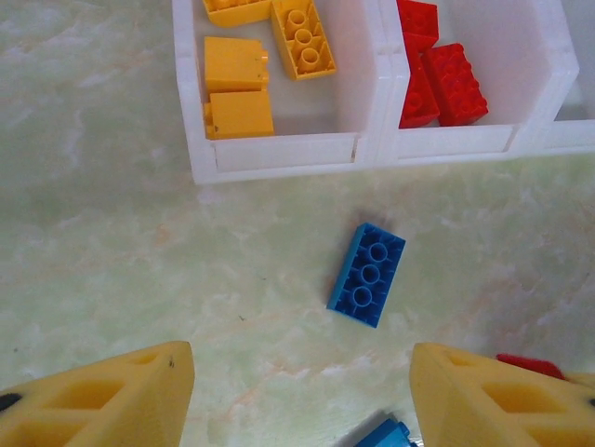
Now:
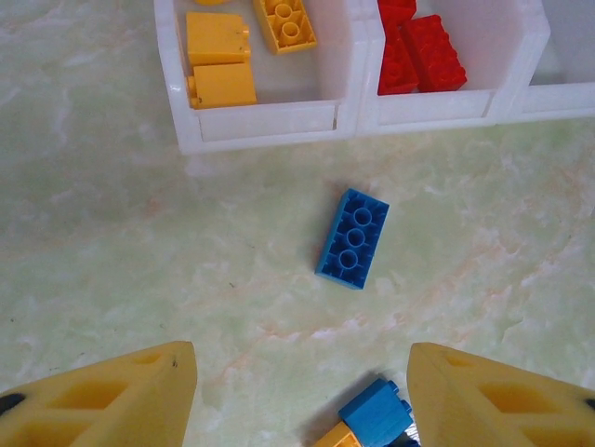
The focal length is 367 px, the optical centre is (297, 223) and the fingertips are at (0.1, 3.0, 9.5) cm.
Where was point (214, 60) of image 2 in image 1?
[231, 87]
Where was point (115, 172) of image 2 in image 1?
[126, 198]
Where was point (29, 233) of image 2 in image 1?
[35, 259]
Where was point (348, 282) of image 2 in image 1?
[361, 320]
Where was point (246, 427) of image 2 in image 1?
out of view
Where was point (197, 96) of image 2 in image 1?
[213, 124]
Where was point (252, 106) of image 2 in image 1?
[269, 137]
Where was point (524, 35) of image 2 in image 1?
[551, 72]
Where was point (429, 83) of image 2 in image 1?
[450, 113]
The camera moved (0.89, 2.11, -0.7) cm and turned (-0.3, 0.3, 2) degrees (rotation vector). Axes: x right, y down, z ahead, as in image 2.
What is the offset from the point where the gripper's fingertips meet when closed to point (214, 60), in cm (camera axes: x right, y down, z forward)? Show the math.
Same point in image 1: (231, 87)
Lens distortion: small
Corrected for the turn = (231, 87) rotated by (0.3, -0.3, -2) degrees = (224, 87)
Disparity in y = 87 - 60 = 27 px
Pixels from centre = 87 - 223 = -136 px
Depth = (focal length * move down - pixels from centre * move ahead) / disparity = (367 * 2.11 - (-136) * (-0.7)) / 27 = (774.37 - 95.2) / 27 = 679.17 / 27 = 25.2 cm
Right of the camera = (x - centre x) * depth / focal length = (214 - 297) * 25.2 / 367 = -5.7 cm
Down from the camera = (y - centre y) * depth / focal length = (60 - 223) * 25.2 / 367 = -11.2 cm
From the fingertips = (right, down, depth) - fingertips = (-5.7, -11.2, 25.2) - (0.1, 3.0, 9.5) = (-5.8, -14.2, 15.7) cm
Would the fingertips close on that exact spot? no
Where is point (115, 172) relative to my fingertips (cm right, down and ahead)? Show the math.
Same point in image 1: (126, 198)
Lens distortion: small
Corrected for the turn = (126, 198) rotated by (0.3, -0.3, -2) degrees = (123, 202)
Disparity in y = 202 - 172 = 30 px
Pixels from centre = 202 - 223 = -21 px
Depth = (focal length * move down - pixels from centre * move ahead) / disparity = (367 * 2.11 - (-21) * (-0.7)) / 30 = (774.37 - 14.7) / 30 = 759.67 / 30 = 25.3 cm
Right of the camera: about -12.7 cm
Down from the camera: about -3.5 cm
From the fingertips = (right, down, depth) - fingertips = (-12.7, -3.5, 25.3) - (0.1, 3.0, 9.5) = (-12.8, -6.5, 15.8) cm
Would the fingertips close on that exact spot? no
